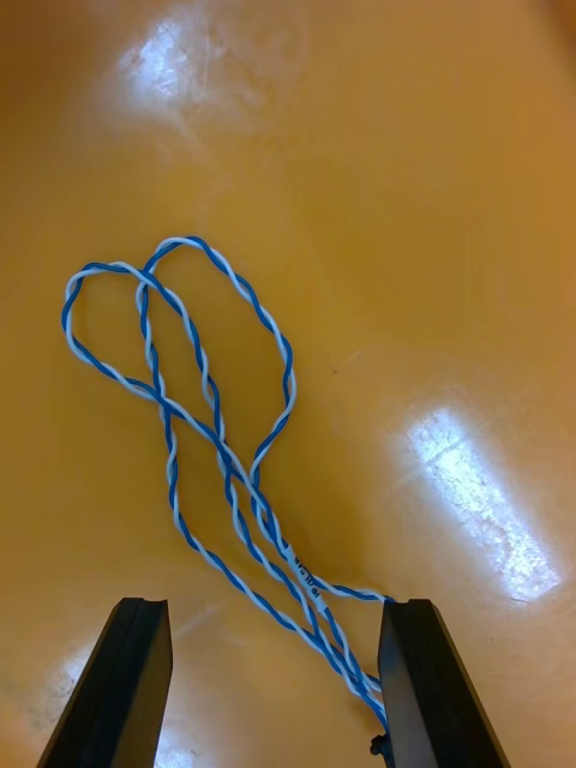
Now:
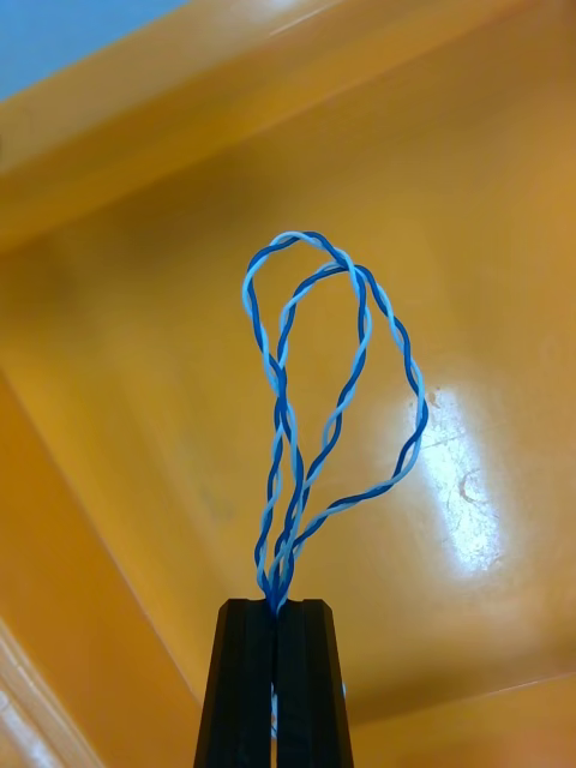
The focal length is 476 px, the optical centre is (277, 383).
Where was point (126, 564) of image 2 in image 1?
out of view
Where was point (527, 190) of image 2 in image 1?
[384, 22]
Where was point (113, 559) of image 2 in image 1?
out of view
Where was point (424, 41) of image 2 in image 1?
out of view
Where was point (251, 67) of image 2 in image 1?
out of view
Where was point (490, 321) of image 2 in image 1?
[395, 265]
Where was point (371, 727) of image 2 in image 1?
out of view
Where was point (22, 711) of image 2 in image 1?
out of view
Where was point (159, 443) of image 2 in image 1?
out of view
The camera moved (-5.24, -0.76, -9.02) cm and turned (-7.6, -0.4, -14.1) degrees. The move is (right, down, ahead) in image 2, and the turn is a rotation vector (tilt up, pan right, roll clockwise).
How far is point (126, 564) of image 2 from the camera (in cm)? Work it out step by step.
Match in image 1: out of view, so can't triangulate
Estimated depth ≈ 24.1 cm
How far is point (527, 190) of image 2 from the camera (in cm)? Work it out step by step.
Match in image 1: (384, 22)
Lens distortion: too large to triangulate
Estimated depth ≈ 18.0 cm
